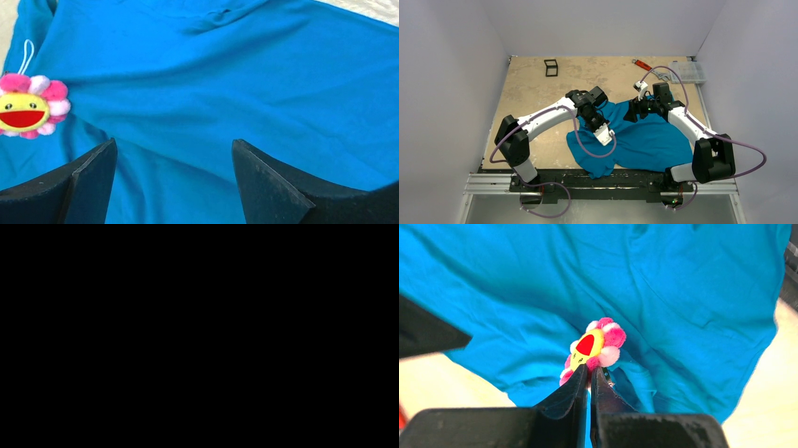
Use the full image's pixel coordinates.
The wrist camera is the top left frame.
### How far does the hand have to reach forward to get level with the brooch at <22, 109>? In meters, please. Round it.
0.05 metres

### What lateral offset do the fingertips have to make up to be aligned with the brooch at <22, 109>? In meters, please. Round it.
left 0.11 metres

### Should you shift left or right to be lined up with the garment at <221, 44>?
right

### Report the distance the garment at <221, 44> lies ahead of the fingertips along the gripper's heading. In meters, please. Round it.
0.12 metres

